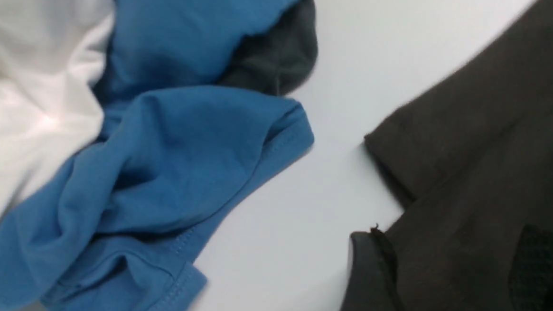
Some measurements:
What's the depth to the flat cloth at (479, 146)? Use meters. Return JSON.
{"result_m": 0.165}
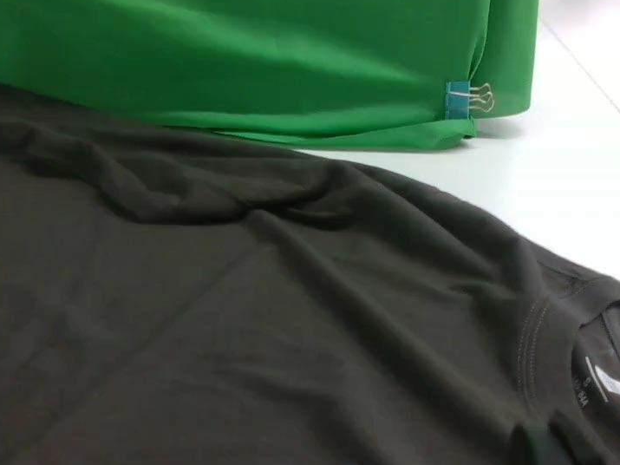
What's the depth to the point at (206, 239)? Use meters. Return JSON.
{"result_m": 0.478}
